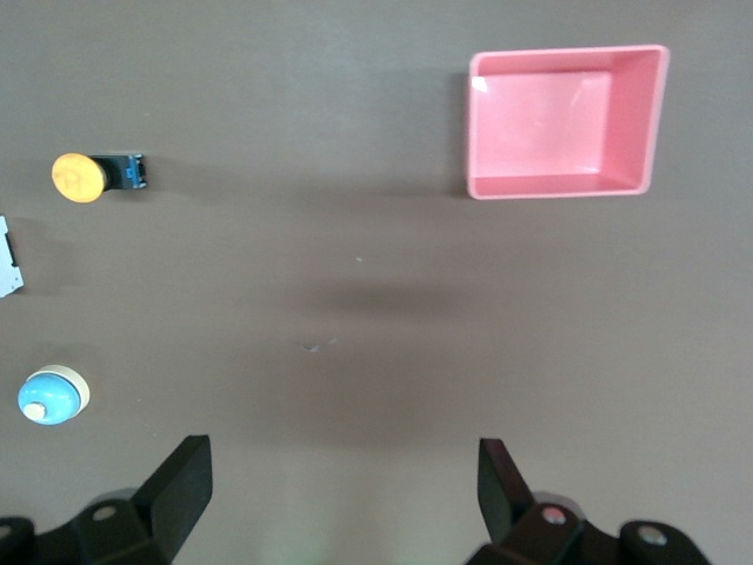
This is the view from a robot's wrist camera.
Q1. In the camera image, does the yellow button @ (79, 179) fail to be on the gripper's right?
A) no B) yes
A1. B

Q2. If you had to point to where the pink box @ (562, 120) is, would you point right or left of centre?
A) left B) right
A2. B

